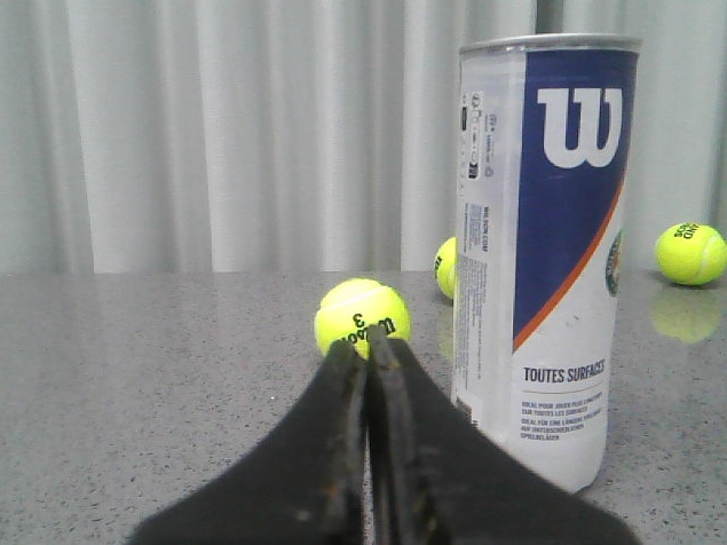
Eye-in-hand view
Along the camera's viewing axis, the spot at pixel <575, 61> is 21.3 cm out.
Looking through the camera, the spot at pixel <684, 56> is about 60.5 cm away.
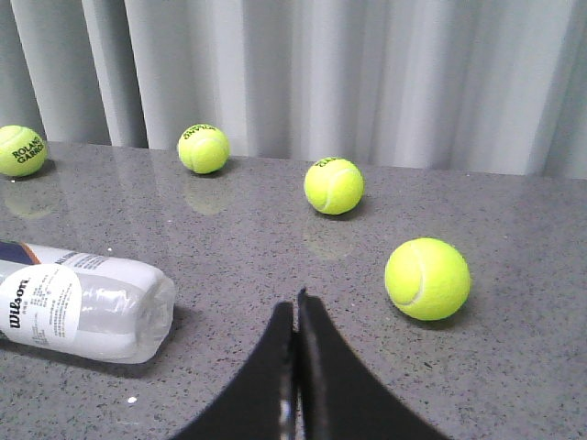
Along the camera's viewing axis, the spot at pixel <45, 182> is 60.6 cm out.
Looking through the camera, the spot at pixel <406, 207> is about 54.5 cm away.
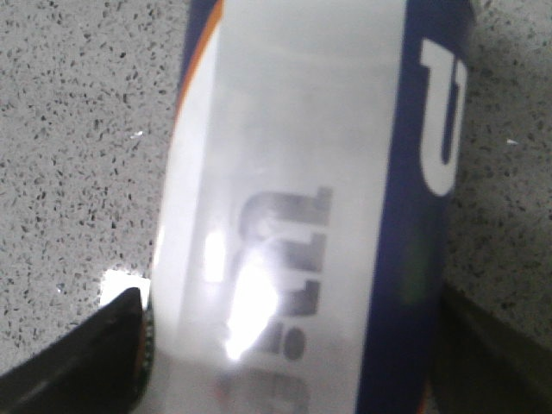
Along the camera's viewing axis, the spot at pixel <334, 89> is 7.9 cm out.
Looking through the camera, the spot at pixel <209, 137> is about 8.0 cm away.
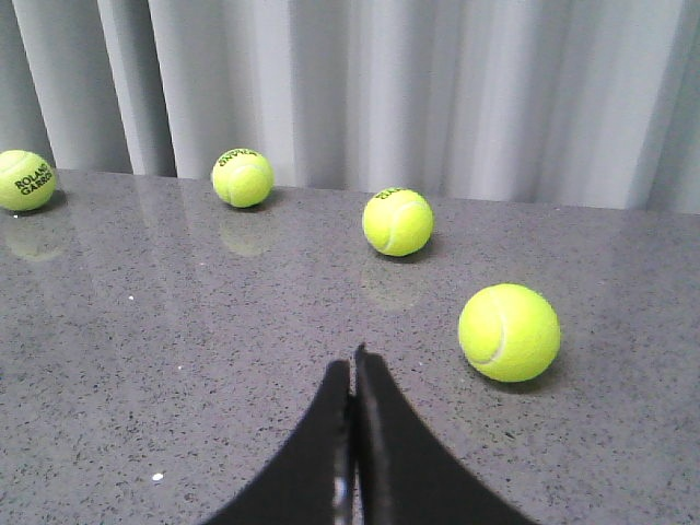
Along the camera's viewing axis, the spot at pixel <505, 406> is 35.3 cm out.
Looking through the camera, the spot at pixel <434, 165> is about 65.7 cm away.
